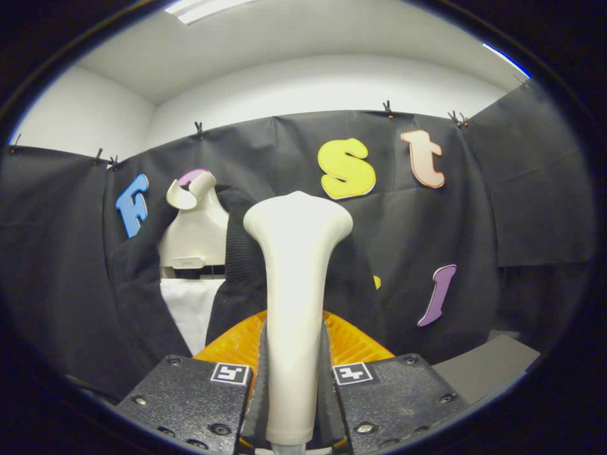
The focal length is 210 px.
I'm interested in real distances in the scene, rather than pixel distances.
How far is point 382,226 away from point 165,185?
819 mm

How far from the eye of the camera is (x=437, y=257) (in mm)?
626

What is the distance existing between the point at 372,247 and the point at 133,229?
91.8 centimetres

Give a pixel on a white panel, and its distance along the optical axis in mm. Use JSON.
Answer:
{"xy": [193, 309], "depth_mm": 182}

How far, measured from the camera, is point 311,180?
0.663 metres

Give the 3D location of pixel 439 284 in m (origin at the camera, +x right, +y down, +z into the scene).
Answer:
(0.510, 0.236, 0.622)

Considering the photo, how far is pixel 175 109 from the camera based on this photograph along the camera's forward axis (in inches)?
46.58

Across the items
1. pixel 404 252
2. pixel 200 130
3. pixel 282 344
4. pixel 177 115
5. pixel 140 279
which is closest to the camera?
pixel 282 344

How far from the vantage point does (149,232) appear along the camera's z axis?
7.81 inches

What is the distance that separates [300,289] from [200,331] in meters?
0.152

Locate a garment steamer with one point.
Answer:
(296, 265)

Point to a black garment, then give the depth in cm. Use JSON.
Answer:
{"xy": [139, 284], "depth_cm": 17.3}

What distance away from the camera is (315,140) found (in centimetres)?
67.6

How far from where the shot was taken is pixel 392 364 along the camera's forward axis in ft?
0.193

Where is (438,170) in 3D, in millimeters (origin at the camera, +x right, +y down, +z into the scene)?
(511, -253, 636)

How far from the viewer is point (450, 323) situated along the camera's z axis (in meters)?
0.619

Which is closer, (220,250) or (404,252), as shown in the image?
(220,250)

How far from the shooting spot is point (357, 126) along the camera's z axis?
0.683 meters

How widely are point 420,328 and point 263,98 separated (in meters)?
1.646

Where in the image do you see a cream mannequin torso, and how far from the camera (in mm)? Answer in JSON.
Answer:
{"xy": [194, 237], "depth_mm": 213}

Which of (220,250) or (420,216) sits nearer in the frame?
(220,250)
